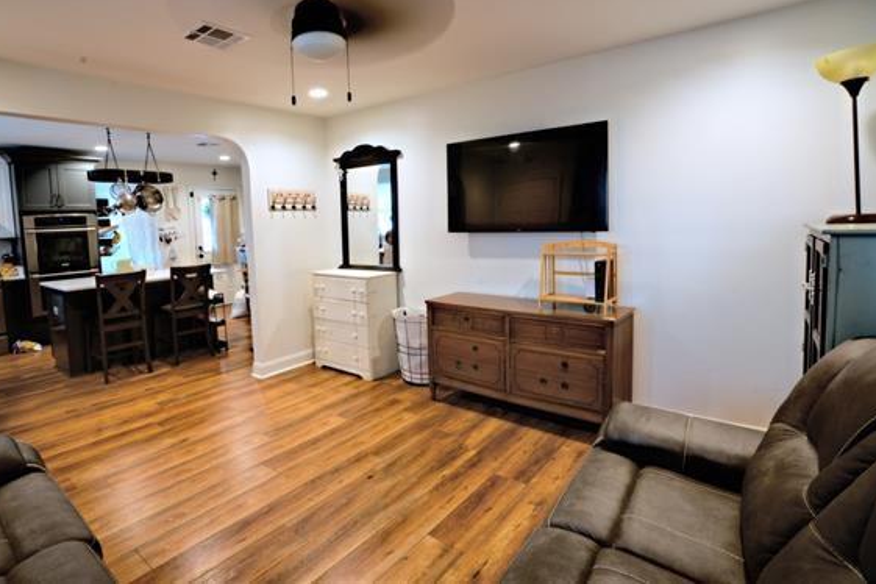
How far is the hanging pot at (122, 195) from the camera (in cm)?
472.3
